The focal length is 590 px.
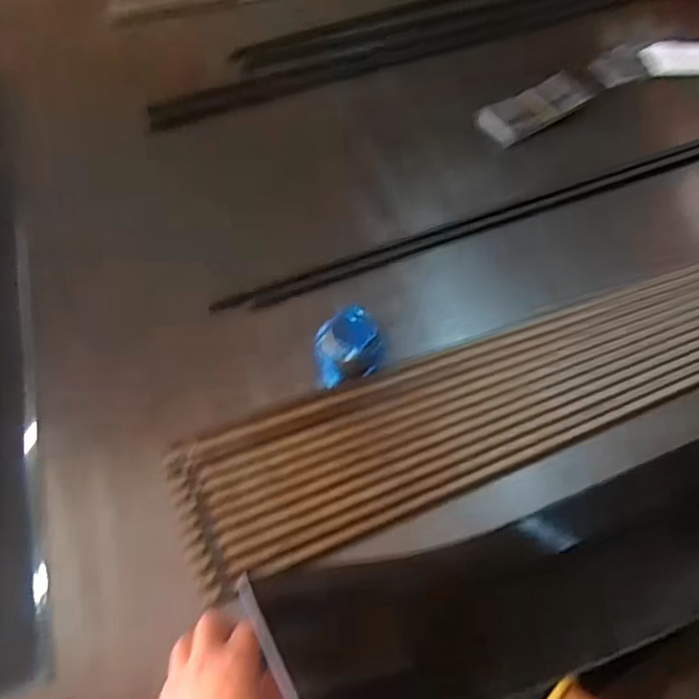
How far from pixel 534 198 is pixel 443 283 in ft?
0.65

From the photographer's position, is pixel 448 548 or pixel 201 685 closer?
pixel 201 685

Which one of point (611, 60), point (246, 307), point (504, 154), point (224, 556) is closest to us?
point (224, 556)

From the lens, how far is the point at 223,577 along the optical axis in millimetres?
517

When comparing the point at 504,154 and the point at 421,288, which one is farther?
the point at 504,154

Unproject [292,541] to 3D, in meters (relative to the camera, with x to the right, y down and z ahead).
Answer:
(-0.051, 0.173, 0.534)

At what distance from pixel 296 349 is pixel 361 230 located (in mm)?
199

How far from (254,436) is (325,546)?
127mm

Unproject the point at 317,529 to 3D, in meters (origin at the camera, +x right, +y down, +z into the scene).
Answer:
(-0.029, 0.165, 0.542)

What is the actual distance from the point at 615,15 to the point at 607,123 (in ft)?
0.94

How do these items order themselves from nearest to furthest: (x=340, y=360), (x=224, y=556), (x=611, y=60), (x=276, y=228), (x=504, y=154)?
(x=224, y=556)
(x=340, y=360)
(x=276, y=228)
(x=504, y=154)
(x=611, y=60)

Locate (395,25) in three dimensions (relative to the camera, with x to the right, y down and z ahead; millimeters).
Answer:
(85, -593, 1088)

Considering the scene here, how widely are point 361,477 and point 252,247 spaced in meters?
0.34

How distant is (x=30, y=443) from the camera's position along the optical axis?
0.57 metres

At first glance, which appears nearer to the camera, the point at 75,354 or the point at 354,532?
the point at 354,532

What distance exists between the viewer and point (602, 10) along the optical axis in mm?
1088

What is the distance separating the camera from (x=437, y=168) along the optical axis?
2.720ft

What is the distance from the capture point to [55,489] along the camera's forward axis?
55.7 cm

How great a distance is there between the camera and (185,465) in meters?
0.57

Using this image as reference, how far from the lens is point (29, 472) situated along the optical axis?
0.55 meters

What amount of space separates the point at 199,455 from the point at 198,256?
0.887 feet

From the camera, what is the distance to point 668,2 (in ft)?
3.57

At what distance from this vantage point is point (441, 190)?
806 millimetres
